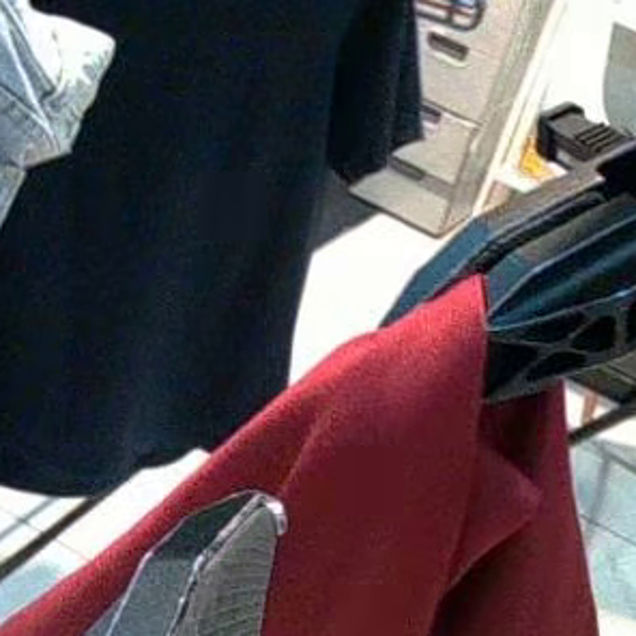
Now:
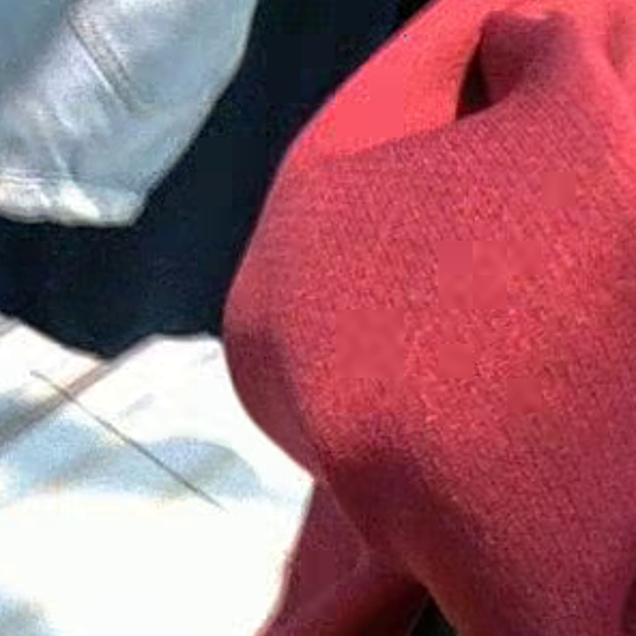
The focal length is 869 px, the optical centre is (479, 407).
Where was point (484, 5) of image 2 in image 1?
moved
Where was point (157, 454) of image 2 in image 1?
hidden
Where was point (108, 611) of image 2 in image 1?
out of view
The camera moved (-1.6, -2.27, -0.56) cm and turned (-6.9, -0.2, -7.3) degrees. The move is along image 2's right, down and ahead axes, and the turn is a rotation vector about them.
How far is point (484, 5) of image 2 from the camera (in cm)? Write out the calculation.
In image 1: it moved, so can't triangulate
Estimated depth ≈ 9.9 cm
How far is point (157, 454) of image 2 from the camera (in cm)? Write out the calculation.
In image 1: hidden, so can't triangulate
Estimated depth ≈ 106.5 cm
